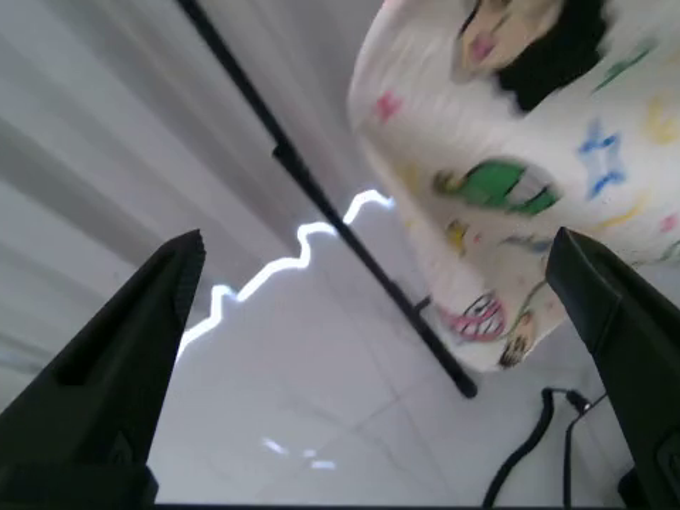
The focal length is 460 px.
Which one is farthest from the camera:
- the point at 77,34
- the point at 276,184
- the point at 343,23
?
the point at 276,184

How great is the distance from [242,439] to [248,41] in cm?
104.8

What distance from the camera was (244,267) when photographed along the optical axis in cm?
152.1

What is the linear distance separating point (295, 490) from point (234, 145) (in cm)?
92.3

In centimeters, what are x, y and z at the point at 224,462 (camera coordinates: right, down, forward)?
(-32.4, 58.3, 127.5)

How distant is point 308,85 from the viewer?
1.191m

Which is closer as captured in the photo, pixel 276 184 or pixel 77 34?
pixel 77 34

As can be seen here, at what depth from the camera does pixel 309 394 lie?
1.290 m

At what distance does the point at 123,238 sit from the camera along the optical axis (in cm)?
125.9

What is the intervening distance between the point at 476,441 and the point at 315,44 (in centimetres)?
101.9

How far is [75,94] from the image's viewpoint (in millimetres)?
978

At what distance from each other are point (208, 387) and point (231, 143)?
2.450 ft

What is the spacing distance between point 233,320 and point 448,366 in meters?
0.726

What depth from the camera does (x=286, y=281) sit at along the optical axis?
1.500 metres

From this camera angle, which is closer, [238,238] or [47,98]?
[47,98]

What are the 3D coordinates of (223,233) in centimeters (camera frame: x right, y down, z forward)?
(-35.9, -6.7, 140.2)

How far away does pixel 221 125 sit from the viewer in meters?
1.191

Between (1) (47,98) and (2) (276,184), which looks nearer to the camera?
(1) (47,98)

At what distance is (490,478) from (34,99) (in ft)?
4.169

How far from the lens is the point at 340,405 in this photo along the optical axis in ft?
4.058

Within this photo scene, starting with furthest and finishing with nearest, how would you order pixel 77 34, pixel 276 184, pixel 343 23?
1. pixel 276 184
2. pixel 343 23
3. pixel 77 34

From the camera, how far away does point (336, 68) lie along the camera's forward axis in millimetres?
1181

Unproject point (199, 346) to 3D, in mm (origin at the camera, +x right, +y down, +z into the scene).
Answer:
(-467, 303, 1511)
